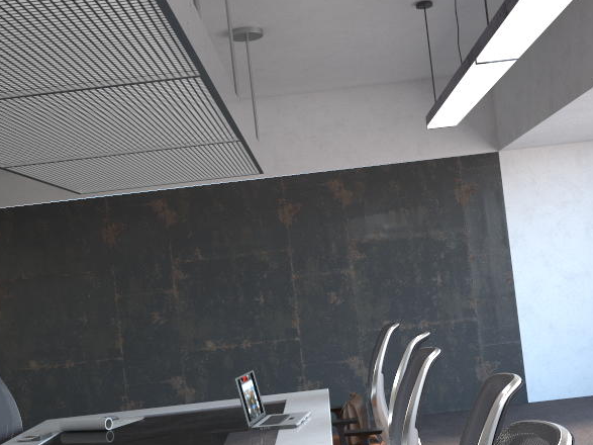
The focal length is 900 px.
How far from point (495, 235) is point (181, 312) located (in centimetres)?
326

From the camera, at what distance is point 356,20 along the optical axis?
6684 millimetres

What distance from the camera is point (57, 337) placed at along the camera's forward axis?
9064mm

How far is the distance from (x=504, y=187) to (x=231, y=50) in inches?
188

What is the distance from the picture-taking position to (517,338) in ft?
29.3

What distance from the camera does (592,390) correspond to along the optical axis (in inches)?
350

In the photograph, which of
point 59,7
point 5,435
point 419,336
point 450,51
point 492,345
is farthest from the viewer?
point 492,345

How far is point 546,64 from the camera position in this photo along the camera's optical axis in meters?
6.99

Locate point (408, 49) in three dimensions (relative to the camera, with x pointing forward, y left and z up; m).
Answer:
(7.74, -0.97, 1.49)

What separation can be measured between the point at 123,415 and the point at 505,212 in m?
4.76

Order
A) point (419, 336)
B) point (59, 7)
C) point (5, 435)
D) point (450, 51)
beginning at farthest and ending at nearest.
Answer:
point (450, 51) > point (5, 435) > point (419, 336) > point (59, 7)

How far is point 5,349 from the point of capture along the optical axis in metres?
9.07

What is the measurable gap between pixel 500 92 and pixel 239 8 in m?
3.52

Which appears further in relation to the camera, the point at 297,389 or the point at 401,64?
the point at 297,389

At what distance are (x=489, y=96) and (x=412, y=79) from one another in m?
0.80

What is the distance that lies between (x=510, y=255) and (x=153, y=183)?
405 cm

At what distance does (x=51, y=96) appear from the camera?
348cm

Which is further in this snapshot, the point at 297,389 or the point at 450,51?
the point at 297,389

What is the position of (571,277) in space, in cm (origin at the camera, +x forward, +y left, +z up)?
(897, -276, -55)

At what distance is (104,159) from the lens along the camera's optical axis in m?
5.20

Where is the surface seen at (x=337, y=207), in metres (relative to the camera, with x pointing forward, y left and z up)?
(9.07, -0.42, 0.15)

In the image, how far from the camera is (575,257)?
353 inches

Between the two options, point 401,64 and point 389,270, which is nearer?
point 401,64
